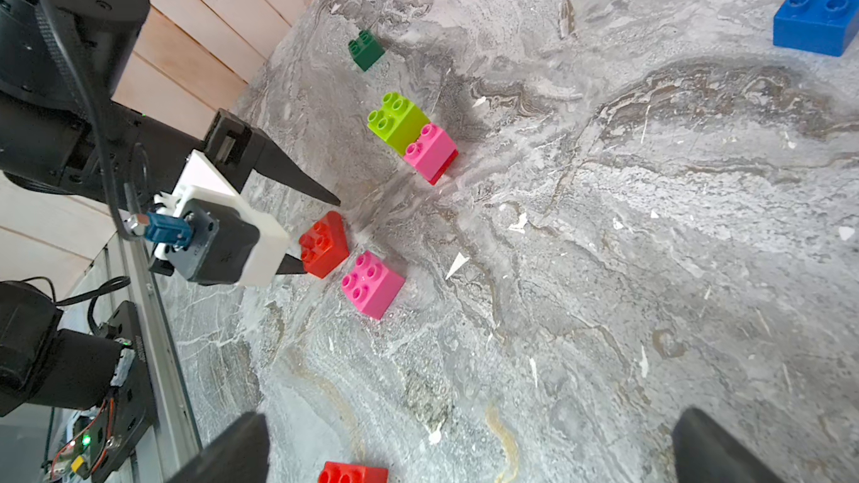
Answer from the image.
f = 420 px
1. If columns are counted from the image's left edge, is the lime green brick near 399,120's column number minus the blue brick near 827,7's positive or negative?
negative
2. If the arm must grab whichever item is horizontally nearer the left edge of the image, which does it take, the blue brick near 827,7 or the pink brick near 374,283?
the pink brick
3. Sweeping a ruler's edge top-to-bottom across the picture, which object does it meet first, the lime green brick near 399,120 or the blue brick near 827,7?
the blue brick
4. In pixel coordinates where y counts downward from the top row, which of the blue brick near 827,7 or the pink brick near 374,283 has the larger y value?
the pink brick
